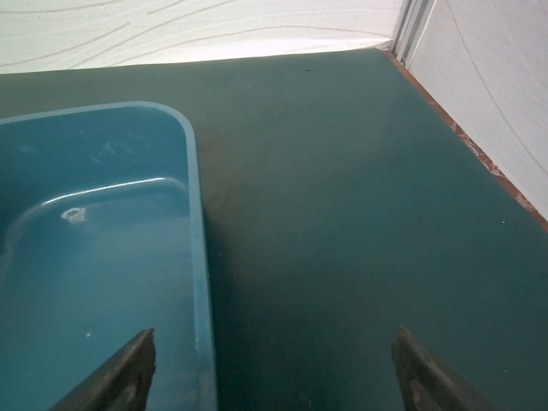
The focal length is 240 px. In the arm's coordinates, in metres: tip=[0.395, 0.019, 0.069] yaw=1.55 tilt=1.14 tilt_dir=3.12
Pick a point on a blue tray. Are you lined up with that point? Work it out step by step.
Blue tray: pixel (195, 206)
Where the gripper would land, going straight down: (271, 363)
Gap right in the picture ≈ -0.036 m
Gap up in the picture ≈ 0.053 m
Picture right, in the arm's axes = (cos(yaw), sin(yaw)) = (cos(1.55), sin(1.55)) = (0.021, 1.000)
Picture up, in the arm's axes = (-sin(yaw), cos(yaw)) = (-1.000, 0.021)
Move = gap right · picture right + gap up · picture up = -0.036 · (0.021, 1.000) + 0.053 · (-1.000, 0.021) = (-0.054, -0.035) m
New position = tip + move = (0.395, 0.019) + (-0.054, -0.035) = (0.341, -0.016) m
Distance to move = √((-0.054)² + (-0.035)²) = 0.064 m
Lined up (within 0.02 m)? 0.064 ≥ 0.02, so no
